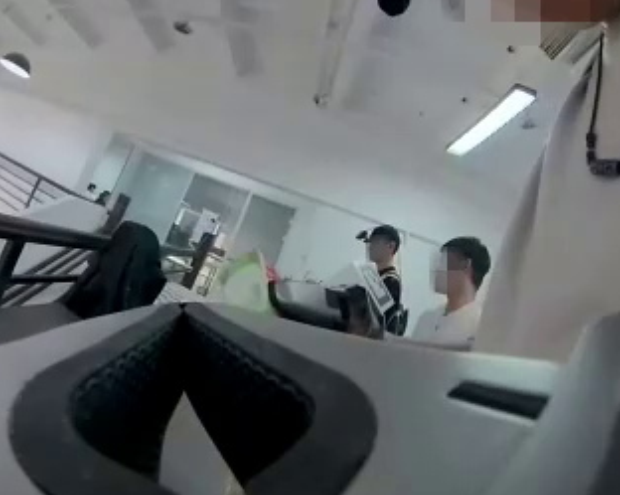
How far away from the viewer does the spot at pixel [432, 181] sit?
407 cm.

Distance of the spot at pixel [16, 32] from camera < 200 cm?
No.

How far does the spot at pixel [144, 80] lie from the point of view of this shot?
371 cm.

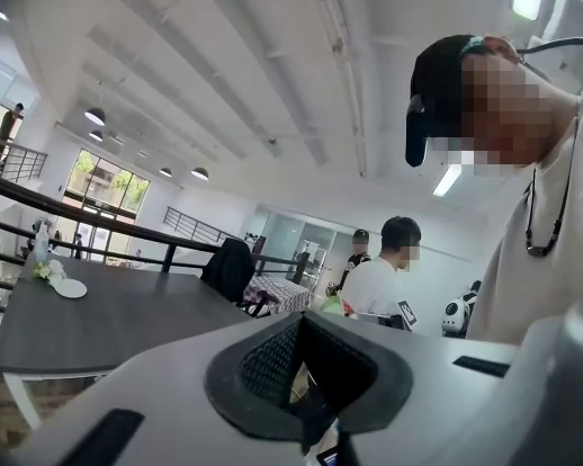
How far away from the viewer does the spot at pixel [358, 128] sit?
229 cm.

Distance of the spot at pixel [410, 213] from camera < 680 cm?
Yes.

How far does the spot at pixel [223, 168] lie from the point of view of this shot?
603 cm.

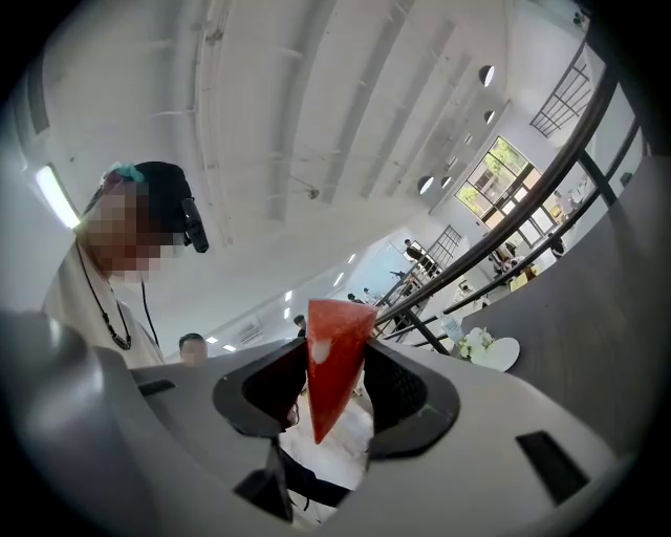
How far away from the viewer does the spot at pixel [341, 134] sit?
264 cm.

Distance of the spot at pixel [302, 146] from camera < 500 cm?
Yes.

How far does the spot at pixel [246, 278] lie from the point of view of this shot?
252 cm.

